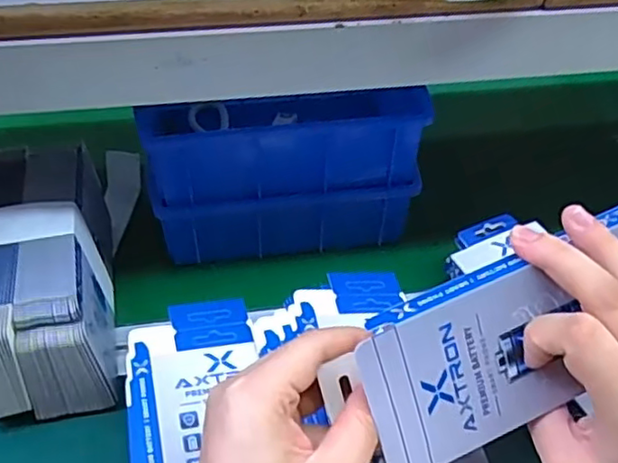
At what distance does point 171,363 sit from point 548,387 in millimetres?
206

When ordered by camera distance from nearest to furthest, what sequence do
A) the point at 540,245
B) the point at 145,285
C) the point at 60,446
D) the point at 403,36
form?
the point at 540,245
the point at 403,36
the point at 60,446
the point at 145,285

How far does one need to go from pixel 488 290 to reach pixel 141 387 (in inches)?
7.88

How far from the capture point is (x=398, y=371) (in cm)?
27.2

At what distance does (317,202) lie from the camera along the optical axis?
46.8 centimetres

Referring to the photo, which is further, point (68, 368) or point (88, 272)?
point (88, 272)

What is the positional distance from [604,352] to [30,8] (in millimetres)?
293

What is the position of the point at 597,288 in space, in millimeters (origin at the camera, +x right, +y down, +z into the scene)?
(122, 24, 268)

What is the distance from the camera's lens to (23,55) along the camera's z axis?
301 mm

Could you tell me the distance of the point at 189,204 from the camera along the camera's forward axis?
1.454 feet

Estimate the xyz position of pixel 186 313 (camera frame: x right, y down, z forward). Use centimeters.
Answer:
(-7.8, 5.2, 40.1)

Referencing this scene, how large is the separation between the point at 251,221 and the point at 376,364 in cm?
22.0

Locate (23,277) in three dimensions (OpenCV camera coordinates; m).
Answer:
(-0.161, 0.026, 0.357)

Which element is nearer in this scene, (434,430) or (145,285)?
(434,430)

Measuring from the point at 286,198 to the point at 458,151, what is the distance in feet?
1.77

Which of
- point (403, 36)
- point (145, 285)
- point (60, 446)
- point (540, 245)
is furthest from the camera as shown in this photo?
point (145, 285)

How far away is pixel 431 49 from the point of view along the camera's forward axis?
346 millimetres

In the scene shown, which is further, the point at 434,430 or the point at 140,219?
the point at 140,219

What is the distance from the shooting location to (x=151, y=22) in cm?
29.8

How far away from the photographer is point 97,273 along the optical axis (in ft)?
1.41

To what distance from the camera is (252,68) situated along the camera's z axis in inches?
13.07

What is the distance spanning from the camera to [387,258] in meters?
0.54

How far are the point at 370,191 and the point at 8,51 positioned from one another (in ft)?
0.84
